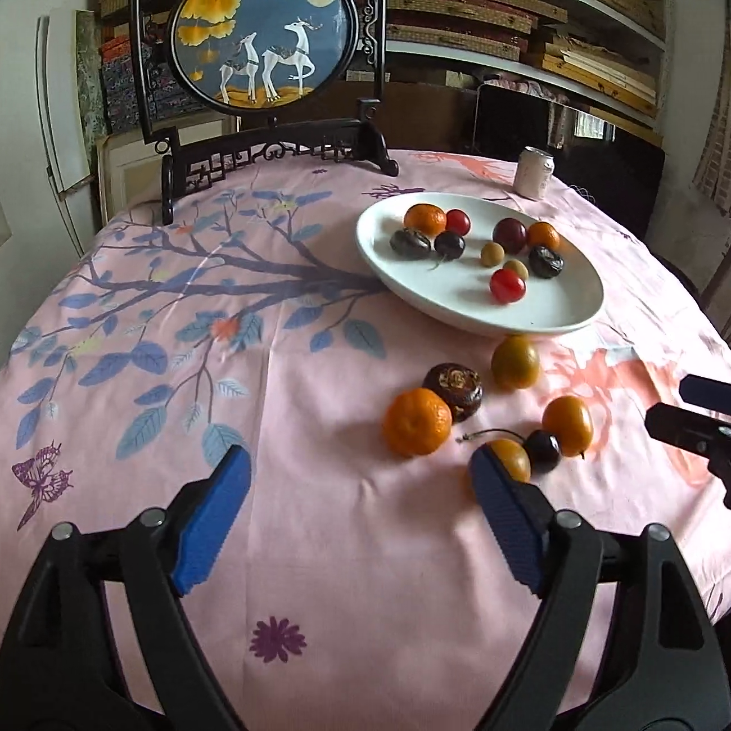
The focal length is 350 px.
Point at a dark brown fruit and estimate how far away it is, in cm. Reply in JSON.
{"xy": [456, 390], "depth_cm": 20.8}
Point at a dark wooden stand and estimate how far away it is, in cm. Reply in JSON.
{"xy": [284, 140], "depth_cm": 47.9}
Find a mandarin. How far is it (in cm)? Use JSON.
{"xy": [415, 422], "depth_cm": 18.2}
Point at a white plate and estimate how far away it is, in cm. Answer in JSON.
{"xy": [555, 314], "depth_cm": 28.3}
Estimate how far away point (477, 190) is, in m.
0.51
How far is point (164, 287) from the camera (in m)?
0.31
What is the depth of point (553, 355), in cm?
25.4
